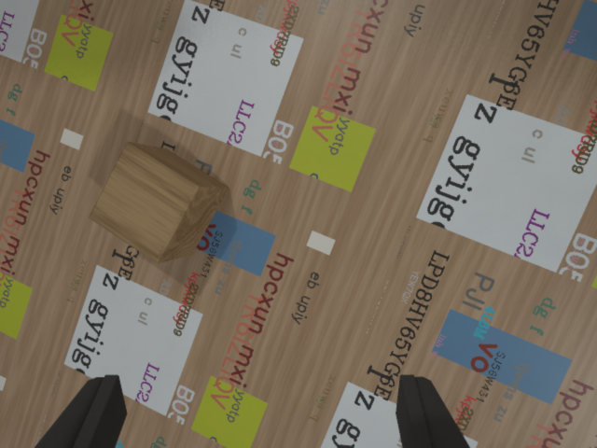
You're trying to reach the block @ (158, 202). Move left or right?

left

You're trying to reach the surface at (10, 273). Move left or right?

left

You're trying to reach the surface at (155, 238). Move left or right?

left

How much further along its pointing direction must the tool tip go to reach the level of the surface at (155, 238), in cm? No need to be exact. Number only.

18

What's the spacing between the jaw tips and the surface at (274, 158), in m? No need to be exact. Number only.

0.24

